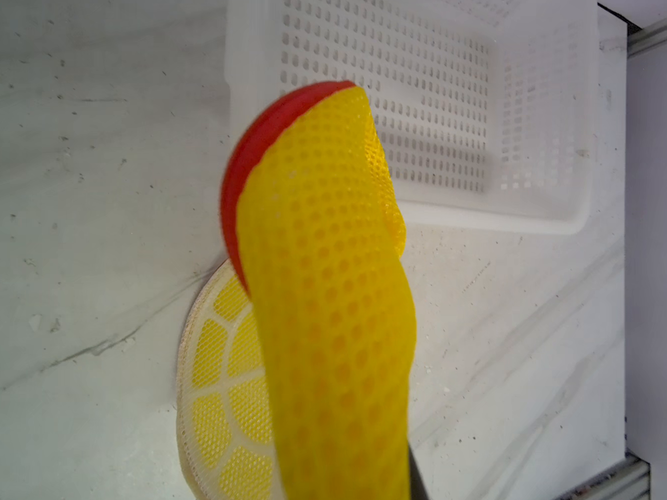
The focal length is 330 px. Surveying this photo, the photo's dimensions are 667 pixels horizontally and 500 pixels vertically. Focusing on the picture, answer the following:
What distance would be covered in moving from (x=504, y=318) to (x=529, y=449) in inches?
7.03

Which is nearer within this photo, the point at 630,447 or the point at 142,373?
the point at 142,373

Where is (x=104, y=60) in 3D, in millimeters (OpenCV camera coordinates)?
(-164, -130, 257)

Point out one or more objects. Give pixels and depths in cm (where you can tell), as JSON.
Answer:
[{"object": "white perforated basket", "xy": [582, 94], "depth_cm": 31.5}, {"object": "fabric", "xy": [333, 301]}]

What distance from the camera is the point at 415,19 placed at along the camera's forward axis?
35.0cm

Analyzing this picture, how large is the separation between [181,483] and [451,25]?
496 millimetres

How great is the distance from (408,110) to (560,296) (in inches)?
13.56

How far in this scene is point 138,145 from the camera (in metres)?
0.267

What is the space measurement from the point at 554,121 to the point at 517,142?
0.140ft

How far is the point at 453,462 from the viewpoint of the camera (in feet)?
1.288

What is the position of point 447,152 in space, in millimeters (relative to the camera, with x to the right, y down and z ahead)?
(132, -106, 371)

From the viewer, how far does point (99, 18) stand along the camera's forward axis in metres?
0.254

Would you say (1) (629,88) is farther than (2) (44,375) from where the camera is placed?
Yes

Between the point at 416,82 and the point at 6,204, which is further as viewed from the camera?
the point at 416,82

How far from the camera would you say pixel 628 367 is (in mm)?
590

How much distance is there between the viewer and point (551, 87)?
1.111ft

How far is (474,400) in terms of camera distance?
1.322 feet

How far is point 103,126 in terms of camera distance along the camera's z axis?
0.259 metres
